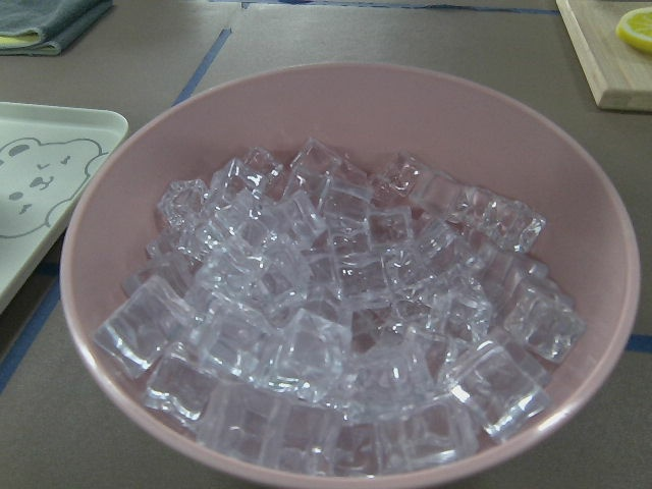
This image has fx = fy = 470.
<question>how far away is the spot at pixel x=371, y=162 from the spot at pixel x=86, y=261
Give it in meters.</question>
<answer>0.157 m or so.</answer>
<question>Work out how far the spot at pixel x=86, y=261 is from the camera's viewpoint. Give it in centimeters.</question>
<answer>It's roughly 16.5 cm from the lens.</answer>
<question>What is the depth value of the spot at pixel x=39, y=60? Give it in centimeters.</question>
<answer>The spot at pixel x=39, y=60 sits about 46.2 cm away.</answer>
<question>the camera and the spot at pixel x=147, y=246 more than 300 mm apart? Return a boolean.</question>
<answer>false</answer>
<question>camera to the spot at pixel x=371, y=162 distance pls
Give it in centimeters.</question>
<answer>About 26.5 cm from the camera.</answer>
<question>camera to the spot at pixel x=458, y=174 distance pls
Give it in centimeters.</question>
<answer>Maybe 24.9 cm.</answer>
